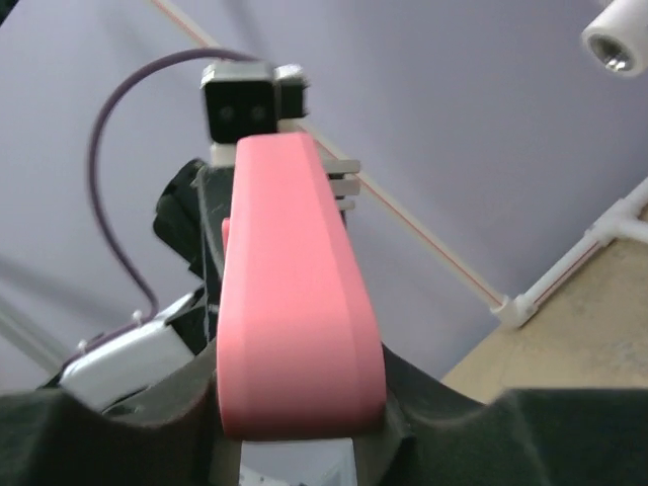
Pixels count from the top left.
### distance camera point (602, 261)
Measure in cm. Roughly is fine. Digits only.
63

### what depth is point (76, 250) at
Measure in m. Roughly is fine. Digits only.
0.73

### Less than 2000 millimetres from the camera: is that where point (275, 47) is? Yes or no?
yes

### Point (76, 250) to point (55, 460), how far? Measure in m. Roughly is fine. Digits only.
0.81

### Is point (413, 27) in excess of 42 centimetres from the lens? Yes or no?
yes

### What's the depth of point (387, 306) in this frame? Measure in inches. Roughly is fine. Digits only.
30

